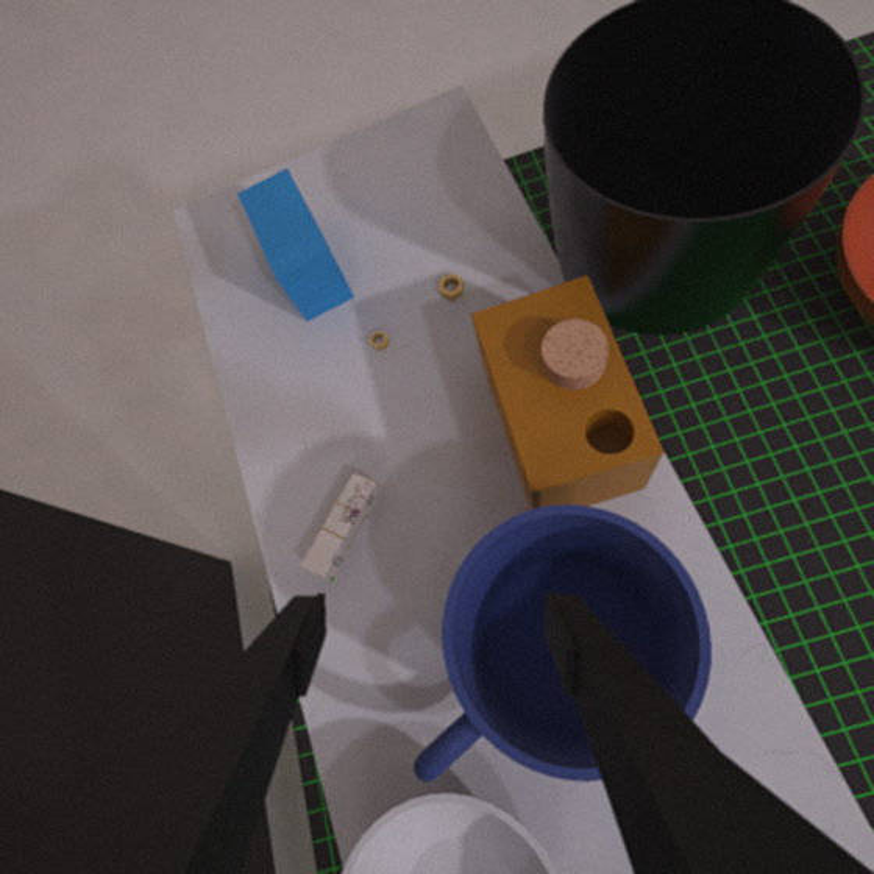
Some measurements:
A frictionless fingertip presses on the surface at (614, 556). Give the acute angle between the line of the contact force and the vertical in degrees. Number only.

85

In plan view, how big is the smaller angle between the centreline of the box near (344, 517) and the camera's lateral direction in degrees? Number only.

62

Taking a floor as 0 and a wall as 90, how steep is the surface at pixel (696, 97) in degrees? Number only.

85

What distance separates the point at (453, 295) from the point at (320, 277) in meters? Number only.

0.07

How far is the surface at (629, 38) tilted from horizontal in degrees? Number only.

88

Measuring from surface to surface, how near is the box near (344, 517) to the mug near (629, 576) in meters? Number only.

0.07

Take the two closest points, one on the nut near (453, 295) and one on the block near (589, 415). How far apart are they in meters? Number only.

0.05

